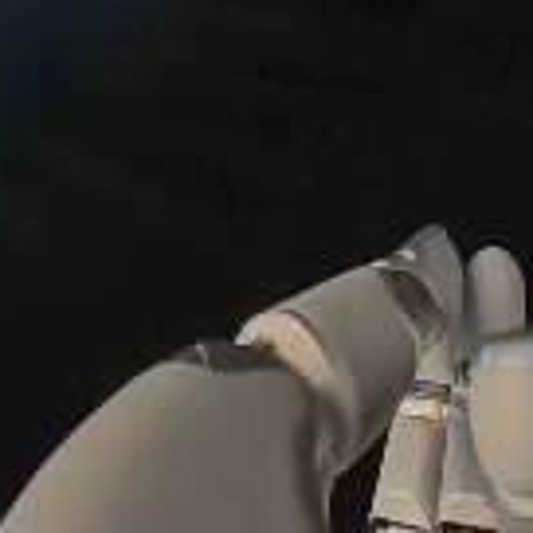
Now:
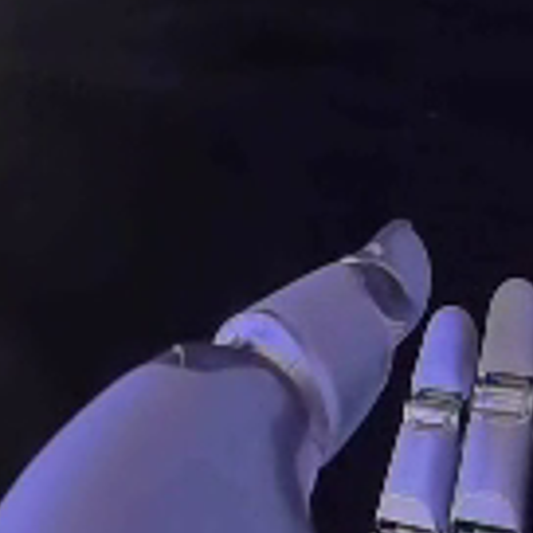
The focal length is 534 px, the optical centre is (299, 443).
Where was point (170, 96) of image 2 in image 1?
[126, 203]
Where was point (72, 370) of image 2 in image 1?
out of view
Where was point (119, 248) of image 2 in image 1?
[56, 338]
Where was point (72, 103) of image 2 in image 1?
[32, 181]
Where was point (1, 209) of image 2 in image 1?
out of view
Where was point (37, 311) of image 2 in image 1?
out of view
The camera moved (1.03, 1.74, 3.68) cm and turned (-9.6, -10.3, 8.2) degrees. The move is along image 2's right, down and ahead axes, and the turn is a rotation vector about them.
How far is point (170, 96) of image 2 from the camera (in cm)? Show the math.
Match in image 1: (126, 203)
Lens distortion: too large to triangulate
Estimated depth ≈ 68.0 cm
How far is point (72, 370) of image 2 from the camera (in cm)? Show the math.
Match in image 1: out of view, so can't triangulate
Estimated depth ≈ 69.0 cm
